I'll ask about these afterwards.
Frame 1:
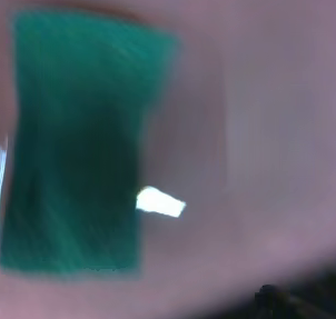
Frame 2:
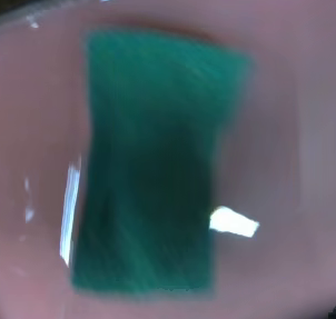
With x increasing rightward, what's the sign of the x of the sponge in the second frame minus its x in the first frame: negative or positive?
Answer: Positive.
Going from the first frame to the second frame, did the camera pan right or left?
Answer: Left.
